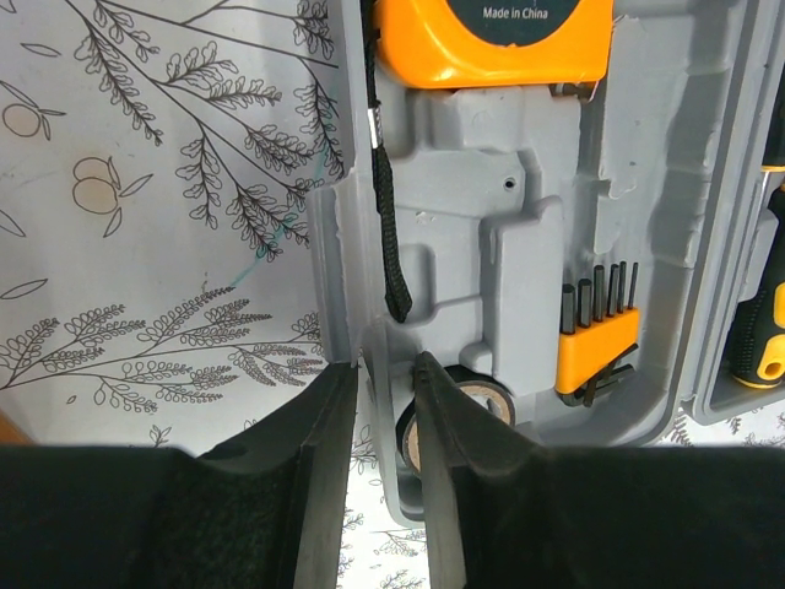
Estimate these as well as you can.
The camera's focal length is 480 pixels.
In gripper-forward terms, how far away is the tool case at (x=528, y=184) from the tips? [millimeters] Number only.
34
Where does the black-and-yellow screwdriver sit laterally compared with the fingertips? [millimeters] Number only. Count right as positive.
+156
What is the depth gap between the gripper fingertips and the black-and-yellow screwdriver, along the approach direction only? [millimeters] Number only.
33
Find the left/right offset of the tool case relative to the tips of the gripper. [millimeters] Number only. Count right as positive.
+43
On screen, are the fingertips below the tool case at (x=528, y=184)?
yes
